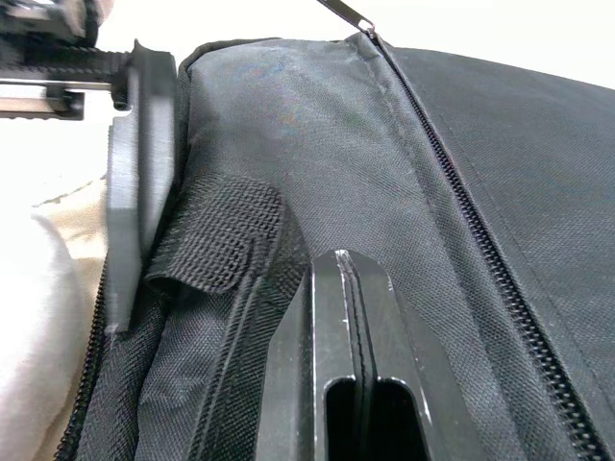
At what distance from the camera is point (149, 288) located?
96 mm

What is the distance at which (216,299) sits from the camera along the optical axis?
9.4 centimetres

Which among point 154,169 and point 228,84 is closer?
point 154,169

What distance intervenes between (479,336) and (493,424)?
1.9 cm

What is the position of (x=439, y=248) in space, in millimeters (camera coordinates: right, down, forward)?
(37, 5, 105)

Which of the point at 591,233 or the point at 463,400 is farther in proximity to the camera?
the point at 591,233

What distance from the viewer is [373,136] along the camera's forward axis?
0.138m

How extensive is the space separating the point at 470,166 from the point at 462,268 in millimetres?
42

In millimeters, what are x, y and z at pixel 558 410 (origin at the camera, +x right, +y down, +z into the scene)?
(53, 38, 78)

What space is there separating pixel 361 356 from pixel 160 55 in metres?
0.116

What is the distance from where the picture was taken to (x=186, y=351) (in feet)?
0.296

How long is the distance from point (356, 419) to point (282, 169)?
0.085m

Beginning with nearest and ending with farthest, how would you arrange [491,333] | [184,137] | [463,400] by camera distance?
1. [463,400]
2. [491,333]
3. [184,137]

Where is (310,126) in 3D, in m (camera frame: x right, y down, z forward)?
(0.001, -0.039, 0.141)

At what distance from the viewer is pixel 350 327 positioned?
6.4 cm

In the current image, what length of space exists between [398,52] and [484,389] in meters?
0.149

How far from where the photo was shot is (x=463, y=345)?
87mm

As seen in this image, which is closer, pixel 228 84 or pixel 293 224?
pixel 293 224

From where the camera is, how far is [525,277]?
0.092 m

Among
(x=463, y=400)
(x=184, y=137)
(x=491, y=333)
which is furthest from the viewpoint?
(x=184, y=137)

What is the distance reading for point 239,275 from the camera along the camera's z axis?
9.2 cm

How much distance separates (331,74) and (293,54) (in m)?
0.025

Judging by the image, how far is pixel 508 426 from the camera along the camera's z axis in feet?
0.256
